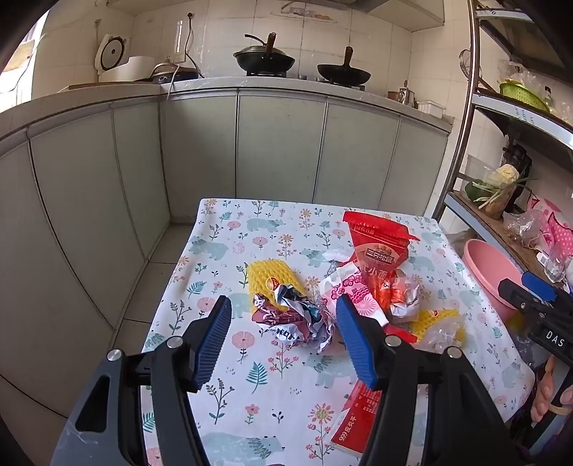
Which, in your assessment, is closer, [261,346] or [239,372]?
[239,372]

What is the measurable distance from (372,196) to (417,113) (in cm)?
54.2

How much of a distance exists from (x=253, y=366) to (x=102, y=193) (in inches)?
26.26

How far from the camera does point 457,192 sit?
0.591 m

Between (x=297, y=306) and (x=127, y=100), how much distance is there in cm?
84.8

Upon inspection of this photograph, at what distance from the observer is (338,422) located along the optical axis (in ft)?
0.461

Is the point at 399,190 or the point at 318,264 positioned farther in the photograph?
the point at 399,190

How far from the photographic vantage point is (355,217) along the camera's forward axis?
19.8 centimetres

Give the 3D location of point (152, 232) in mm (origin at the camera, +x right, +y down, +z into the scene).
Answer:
(-625, -55, 908)

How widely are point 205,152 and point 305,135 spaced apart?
1.541ft

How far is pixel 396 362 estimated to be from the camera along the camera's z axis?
61mm

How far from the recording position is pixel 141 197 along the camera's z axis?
76.4 cm

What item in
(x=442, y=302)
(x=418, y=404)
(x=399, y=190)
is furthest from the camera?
(x=399, y=190)

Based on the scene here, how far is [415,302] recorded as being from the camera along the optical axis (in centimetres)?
20.6

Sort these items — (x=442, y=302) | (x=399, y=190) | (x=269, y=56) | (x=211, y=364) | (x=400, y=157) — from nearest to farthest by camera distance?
(x=211, y=364), (x=442, y=302), (x=269, y=56), (x=400, y=157), (x=399, y=190)

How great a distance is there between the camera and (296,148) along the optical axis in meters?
0.957

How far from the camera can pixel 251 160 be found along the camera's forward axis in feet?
3.189

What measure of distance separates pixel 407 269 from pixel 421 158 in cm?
103.0

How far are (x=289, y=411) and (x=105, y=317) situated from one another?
70.0 cm

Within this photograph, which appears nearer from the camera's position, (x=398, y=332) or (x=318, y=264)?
(x=398, y=332)

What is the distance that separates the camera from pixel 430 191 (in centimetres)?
113.3

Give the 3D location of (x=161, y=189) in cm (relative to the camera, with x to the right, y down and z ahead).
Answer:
(-61.3, -26.9, 95.1)

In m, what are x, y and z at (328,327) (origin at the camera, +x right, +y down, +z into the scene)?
(0.037, 0.072, 0.180)
